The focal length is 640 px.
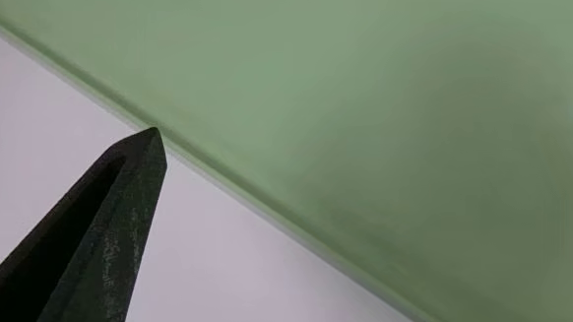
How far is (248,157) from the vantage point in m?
0.302

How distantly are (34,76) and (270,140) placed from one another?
14.8cm

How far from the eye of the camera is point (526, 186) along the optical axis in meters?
0.255

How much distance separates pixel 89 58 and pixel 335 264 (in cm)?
17.9

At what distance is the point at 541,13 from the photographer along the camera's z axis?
276 millimetres

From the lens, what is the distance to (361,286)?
267 mm

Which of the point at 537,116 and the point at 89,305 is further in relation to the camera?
the point at 537,116

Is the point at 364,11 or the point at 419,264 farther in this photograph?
the point at 364,11

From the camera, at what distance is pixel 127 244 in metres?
0.104

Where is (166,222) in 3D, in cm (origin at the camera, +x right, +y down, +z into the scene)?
(-5.6, 2.9, 30.9)

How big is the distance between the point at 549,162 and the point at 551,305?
0.192ft

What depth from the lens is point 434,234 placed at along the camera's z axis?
261 millimetres

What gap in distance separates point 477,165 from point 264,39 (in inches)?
4.85

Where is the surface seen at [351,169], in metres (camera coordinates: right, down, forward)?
(0.030, 0.004, 0.283)

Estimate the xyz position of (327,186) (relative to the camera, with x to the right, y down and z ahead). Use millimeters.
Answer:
(19, 12, 284)

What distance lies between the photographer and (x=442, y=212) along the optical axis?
0.264 m

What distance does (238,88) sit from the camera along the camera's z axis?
0.316 meters

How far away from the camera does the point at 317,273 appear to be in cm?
27.5

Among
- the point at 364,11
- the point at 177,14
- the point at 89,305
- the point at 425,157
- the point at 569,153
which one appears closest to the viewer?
the point at 89,305

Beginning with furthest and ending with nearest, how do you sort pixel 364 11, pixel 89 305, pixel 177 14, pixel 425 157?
pixel 177 14 → pixel 364 11 → pixel 425 157 → pixel 89 305

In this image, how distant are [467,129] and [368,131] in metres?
0.044

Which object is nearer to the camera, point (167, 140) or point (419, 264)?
point (419, 264)

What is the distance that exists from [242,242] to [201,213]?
0.086ft
